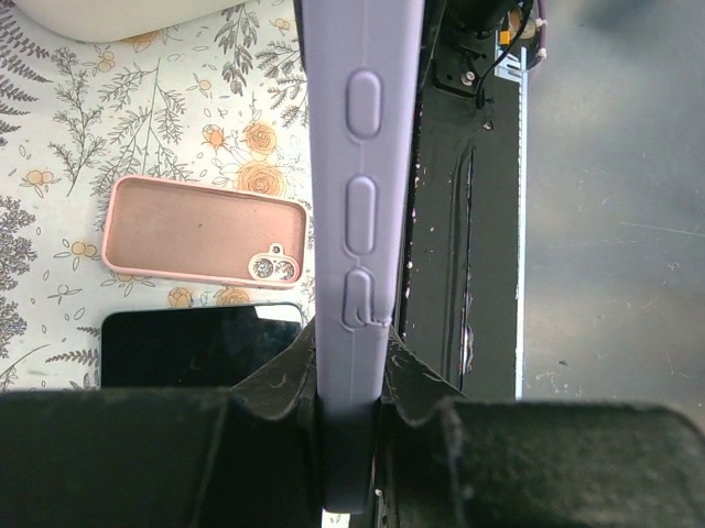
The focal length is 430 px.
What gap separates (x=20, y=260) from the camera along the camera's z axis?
0.300m

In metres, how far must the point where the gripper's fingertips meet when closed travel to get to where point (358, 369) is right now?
0.074

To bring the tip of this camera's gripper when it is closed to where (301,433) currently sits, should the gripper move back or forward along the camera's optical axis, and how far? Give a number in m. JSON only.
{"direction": "back", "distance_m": 0.072}

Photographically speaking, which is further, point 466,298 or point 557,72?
point 557,72

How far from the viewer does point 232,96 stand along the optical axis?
0.372 meters

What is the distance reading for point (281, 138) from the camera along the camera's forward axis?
0.380 meters

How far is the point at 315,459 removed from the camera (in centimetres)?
9.6

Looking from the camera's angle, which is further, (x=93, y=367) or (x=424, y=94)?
(x=424, y=94)

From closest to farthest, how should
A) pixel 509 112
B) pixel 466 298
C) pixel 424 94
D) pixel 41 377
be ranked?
pixel 41 377 → pixel 466 298 → pixel 424 94 → pixel 509 112

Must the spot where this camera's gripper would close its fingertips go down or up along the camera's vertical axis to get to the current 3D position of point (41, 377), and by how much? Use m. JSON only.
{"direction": "down", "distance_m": 0.056}

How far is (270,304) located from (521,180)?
0.969 ft

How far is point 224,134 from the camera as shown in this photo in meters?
0.364

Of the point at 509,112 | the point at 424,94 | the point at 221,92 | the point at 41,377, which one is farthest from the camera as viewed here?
the point at 509,112

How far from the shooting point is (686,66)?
58.6 centimetres

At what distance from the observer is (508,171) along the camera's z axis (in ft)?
1.483

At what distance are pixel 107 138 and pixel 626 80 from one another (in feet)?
1.951

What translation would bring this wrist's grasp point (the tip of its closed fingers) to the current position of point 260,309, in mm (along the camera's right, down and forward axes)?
(-73, 14, 194)

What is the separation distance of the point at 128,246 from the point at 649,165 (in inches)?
23.00

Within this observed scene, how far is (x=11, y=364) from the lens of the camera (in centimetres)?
28.8

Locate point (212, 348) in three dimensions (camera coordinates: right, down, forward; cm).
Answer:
(-10.7, 6.1, 32.4)

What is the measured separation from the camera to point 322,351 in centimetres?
7.4

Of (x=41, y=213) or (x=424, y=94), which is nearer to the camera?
(x=41, y=213)

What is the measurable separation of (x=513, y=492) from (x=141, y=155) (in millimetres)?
372

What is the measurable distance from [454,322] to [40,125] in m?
0.375

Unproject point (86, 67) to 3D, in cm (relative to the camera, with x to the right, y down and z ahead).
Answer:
(-21.3, -16.0, 33.8)

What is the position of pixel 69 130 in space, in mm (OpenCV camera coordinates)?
(-218, -106, 326)

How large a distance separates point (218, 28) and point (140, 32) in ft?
0.222
